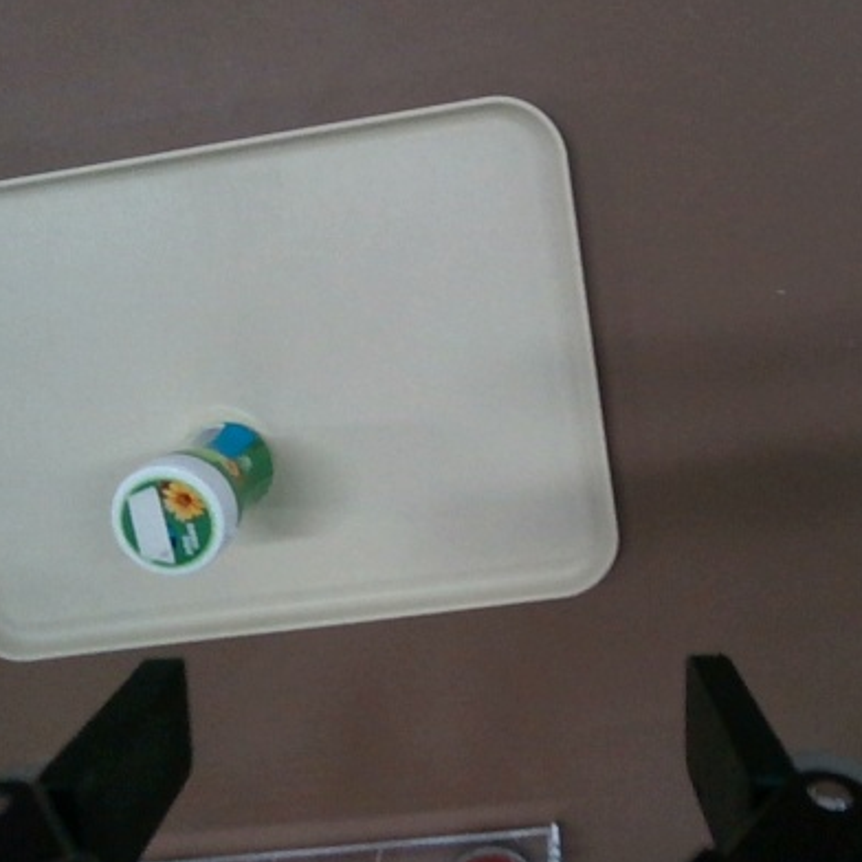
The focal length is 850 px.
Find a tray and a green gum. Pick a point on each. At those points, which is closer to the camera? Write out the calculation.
Tray: pixel (352, 282), depth ≈ 44.5 cm
Green gum: pixel (188, 500), depth ≈ 38.6 cm
Compare the depths: 38.6 < 44.5
Answer: green gum
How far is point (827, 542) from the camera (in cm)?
46.7
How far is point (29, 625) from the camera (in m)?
0.50
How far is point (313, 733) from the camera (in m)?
0.51
